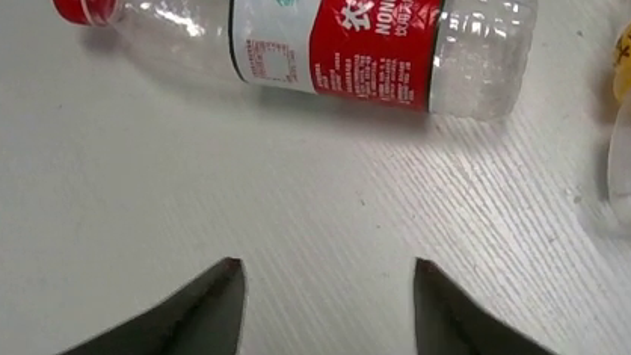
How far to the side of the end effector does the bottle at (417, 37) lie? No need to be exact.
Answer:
right by 3 centimeters
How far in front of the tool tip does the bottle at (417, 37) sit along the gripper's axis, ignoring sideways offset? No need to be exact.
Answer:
around 12 centimeters
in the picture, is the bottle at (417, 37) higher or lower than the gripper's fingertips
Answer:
higher
